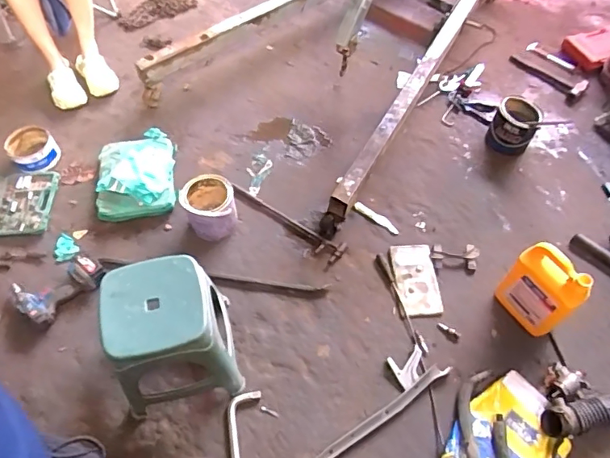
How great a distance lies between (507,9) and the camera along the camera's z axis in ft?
7.50

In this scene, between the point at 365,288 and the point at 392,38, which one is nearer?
the point at 365,288

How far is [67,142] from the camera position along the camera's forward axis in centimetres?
183.7

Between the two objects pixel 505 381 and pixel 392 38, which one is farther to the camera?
pixel 392 38

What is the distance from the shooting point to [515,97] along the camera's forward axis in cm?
178.5

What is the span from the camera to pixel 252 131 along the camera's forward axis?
1919 millimetres

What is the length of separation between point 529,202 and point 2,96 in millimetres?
2087

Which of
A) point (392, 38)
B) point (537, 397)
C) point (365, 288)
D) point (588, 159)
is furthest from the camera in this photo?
point (392, 38)

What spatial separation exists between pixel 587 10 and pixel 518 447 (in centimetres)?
207.0

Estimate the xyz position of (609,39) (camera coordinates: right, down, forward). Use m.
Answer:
(1.247, -0.778, 2.033)

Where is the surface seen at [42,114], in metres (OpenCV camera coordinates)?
(-1.033, -0.449, 1.952)

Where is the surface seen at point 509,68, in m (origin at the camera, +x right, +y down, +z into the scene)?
(0.852, -0.671, 2.069)

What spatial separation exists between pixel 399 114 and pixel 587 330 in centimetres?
89.5

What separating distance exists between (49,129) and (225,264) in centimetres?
92.5

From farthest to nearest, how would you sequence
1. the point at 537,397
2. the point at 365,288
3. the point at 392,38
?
the point at 392,38, the point at 365,288, the point at 537,397

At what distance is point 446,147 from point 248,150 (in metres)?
0.74

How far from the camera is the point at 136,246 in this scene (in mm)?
1627

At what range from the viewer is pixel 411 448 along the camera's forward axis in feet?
4.23

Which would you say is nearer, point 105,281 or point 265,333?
point 105,281

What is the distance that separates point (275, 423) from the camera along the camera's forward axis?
4.361 ft

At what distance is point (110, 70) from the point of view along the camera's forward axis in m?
2.01

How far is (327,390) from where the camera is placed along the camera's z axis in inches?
54.44

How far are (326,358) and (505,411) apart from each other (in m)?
0.50
